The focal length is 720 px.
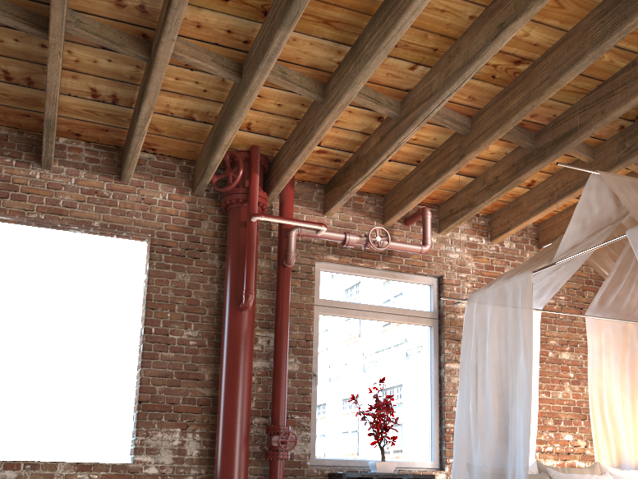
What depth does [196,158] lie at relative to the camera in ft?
20.2

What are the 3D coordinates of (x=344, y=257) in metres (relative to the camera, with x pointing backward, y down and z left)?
(-6.48, 0.16, -0.23)

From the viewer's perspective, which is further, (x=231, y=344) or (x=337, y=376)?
(x=337, y=376)

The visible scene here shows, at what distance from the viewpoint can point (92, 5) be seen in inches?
175

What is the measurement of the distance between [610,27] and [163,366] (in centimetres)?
385

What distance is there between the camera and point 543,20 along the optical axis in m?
4.51

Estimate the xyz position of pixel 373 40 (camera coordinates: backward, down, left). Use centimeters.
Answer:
(-443, -116, -32)

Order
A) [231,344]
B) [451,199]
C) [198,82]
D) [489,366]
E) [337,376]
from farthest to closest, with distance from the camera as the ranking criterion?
[451,199] → [337,376] → [231,344] → [198,82] → [489,366]

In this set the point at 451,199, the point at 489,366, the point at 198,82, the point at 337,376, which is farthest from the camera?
the point at 451,199

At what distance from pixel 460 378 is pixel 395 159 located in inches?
79.3

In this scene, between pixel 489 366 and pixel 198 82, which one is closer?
pixel 489 366

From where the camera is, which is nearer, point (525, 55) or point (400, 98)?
point (525, 55)

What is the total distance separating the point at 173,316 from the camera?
5.76 meters

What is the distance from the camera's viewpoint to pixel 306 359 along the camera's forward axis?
239 inches

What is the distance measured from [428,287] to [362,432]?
1539mm

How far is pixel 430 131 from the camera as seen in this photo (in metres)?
5.72

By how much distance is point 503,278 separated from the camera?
4.89 meters

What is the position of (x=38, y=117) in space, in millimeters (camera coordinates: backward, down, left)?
(-5590, -893, 2093)

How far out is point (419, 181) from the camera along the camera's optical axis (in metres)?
6.17

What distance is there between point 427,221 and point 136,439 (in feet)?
10.0

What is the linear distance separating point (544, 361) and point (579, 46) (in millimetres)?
3474

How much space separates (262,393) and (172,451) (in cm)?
86

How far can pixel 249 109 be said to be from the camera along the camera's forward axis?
494 centimetres
